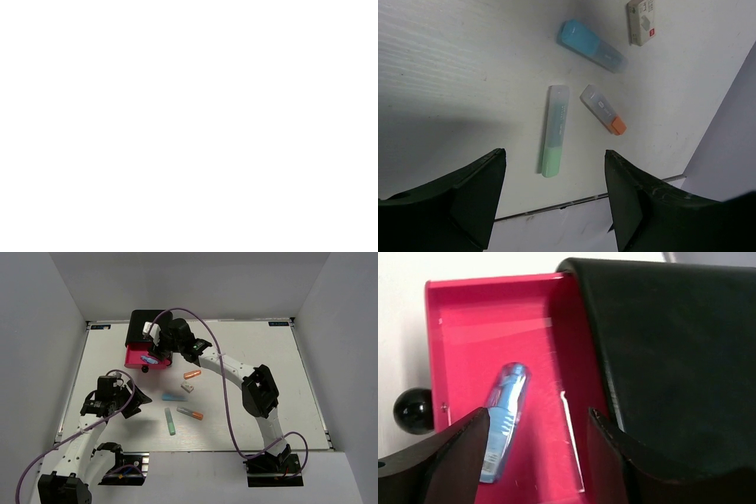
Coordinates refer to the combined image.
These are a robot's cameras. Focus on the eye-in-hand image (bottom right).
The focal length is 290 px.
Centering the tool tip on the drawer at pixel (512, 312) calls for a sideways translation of 0.9 inches left.
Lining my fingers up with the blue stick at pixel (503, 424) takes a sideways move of 1.0 inches left.
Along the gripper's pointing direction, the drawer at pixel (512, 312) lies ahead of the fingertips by 4.2 inches.
